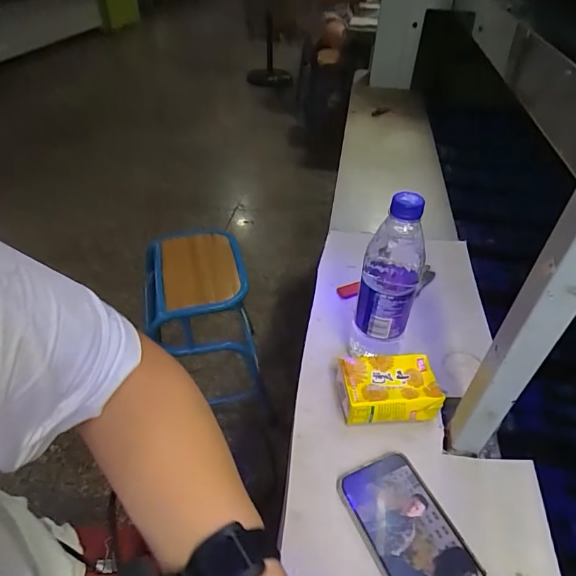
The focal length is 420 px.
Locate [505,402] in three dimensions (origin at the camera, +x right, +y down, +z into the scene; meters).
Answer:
(0.200, 0.105, 0.386)

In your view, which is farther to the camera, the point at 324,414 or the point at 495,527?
the point at 324,414

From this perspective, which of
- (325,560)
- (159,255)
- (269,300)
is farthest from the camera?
(269,300)

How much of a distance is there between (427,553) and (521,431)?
0.26m

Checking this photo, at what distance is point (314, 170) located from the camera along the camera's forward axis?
251.9 cm

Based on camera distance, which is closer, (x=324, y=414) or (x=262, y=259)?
(x=324, y=414)

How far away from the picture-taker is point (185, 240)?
1178 millimetres

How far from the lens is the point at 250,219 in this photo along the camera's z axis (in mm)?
2164

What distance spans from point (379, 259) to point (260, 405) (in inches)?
31.70

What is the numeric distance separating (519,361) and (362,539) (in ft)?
0.70

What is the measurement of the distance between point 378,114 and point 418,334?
92.5 cm

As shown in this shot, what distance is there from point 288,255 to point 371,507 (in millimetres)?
1538

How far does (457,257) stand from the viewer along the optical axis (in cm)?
70.5

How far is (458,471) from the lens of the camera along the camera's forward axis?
438 mm

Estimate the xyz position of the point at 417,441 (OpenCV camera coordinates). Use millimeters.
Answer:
(143, 169, 463)

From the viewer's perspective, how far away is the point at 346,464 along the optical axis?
438 millimetres

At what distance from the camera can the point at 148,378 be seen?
1.160ft

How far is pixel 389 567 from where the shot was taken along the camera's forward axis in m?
0.37

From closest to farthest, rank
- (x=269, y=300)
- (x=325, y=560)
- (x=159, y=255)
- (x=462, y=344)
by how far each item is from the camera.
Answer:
1. (x=325, y=560)
2. (x=462, y=344)
3. (x=159, y=255)
4. (x=269, y=300)

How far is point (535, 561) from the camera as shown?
378 mm

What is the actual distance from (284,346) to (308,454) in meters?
1.03

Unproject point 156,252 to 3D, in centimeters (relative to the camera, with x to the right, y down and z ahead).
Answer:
(-37.4, -10.1, 119.4)

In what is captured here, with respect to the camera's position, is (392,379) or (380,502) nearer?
(380,502)
